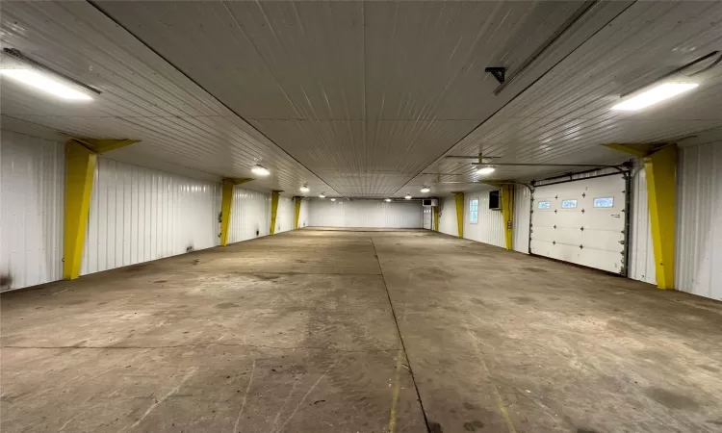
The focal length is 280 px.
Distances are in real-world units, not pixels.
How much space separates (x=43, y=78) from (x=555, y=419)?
628 centimetres

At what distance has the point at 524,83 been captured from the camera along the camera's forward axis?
3467 millimetres

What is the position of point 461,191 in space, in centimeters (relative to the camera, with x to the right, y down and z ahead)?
(679, -166, 1911)

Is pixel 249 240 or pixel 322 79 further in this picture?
pixel 249 240

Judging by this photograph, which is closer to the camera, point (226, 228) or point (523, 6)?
point (523, 6)

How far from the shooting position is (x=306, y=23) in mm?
2465

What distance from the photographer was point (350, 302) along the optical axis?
501cm

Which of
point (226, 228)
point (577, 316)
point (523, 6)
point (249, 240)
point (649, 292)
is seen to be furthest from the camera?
point (249, 240)

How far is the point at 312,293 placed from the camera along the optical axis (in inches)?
218

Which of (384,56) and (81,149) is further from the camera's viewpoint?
(81,149)

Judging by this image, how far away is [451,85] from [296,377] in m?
3.72

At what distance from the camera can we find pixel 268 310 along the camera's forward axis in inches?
180

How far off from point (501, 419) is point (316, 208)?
1094 inches

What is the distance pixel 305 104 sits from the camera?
4234mm

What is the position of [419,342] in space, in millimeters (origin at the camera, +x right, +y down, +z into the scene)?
(717, 1546, 3486)

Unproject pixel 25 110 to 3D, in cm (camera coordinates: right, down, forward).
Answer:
(-525, -166, 443)

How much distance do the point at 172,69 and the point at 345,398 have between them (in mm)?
3907

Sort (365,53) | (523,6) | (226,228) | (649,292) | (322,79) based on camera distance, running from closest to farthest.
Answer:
(523,6) → (365,53) → (322,79) → (649,292) → (226,228)

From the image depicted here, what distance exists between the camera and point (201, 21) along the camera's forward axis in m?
2.46

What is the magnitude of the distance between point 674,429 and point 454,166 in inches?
316

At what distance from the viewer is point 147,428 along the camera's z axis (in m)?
2.02

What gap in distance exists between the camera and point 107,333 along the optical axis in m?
3.61

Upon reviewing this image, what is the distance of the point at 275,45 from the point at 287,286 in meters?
4.67
